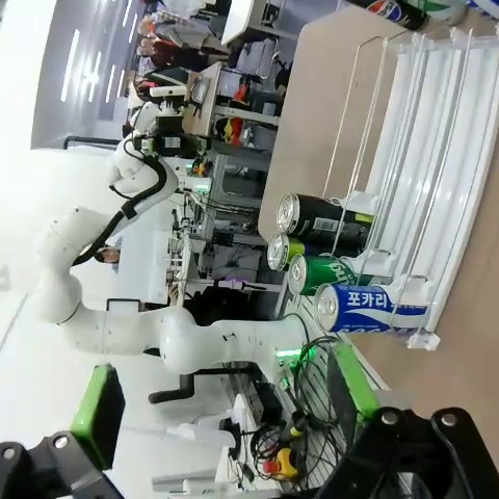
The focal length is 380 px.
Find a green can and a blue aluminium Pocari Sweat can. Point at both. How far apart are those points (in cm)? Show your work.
Green can: at (310, 272), depth ≈ 44.7 cm
Blue aluminium Pocari Sweat can: at (345, 307), depth ≈ 37.4 cm
Offset in the image plane ≈ 4.1 cm
Depth offset = 44.7 - 37.4 = 7.3 cm
Total distance = sqrt(offset in the image plane^2 + depth offset^2) = sqrt(4.1^2 + 7.3^2) = 8.4 cm
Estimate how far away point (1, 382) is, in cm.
267.5
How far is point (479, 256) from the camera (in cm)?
35.6
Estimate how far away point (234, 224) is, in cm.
307.4
